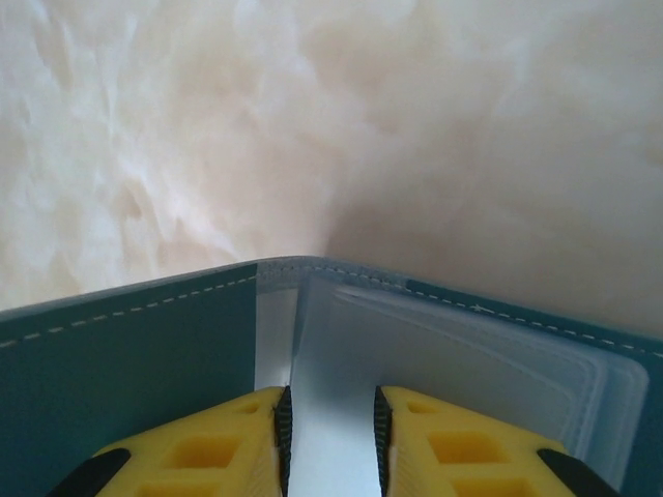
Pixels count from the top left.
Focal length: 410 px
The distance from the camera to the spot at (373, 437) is 4.0in.
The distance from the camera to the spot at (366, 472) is 4.1in.
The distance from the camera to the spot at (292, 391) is 4.4in.
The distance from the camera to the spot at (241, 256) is 4.7in.
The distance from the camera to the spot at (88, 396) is 2.4in.
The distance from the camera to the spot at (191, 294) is 3.0in.
